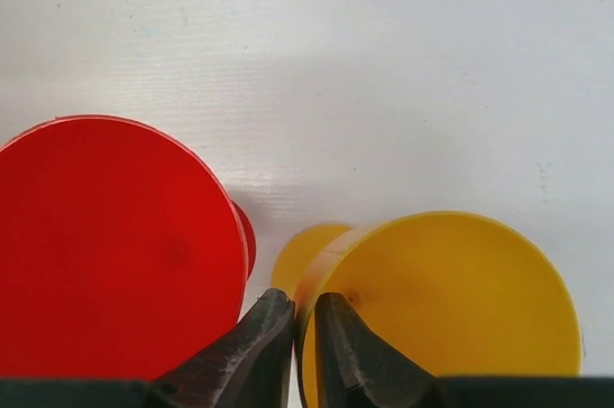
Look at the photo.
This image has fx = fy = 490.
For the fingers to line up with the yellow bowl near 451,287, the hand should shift 51 mm right.
